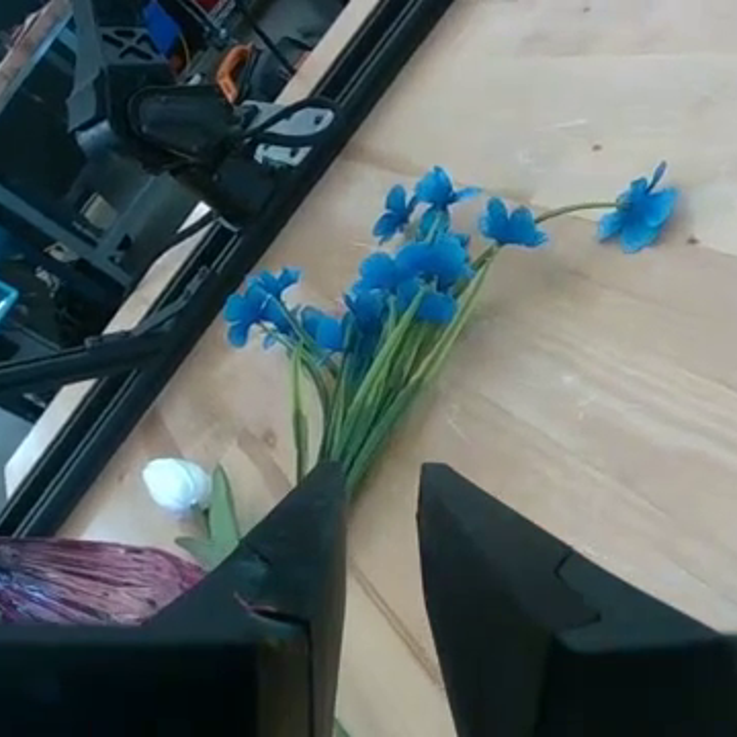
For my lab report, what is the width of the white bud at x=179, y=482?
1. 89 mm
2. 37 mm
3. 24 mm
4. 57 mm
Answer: 2. 37 mm
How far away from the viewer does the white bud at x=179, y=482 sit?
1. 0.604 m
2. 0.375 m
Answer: 2. 0.375 m
